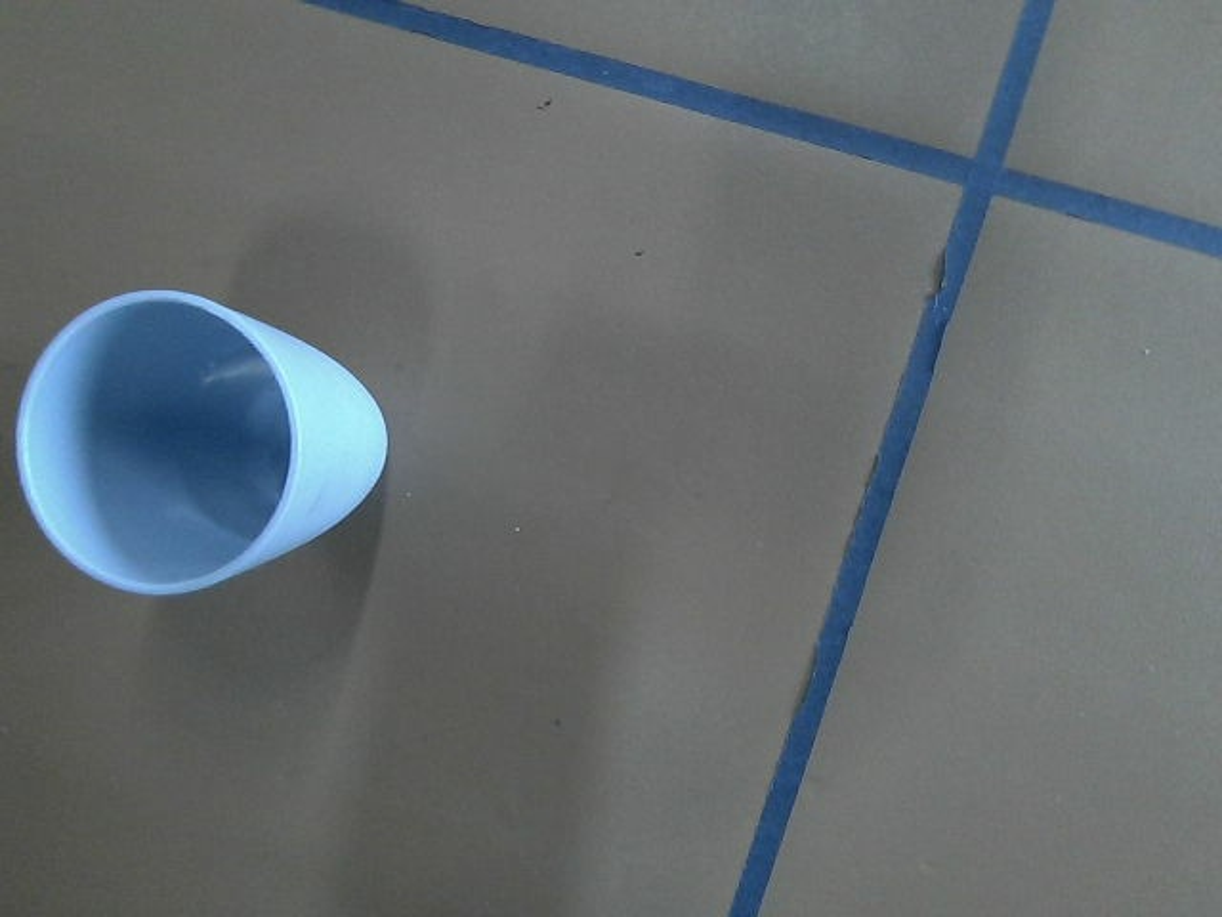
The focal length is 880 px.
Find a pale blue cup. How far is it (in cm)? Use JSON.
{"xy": [193, 444], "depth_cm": 30.8}
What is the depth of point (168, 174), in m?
0.334
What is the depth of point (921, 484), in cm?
31.5
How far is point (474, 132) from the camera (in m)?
0.325
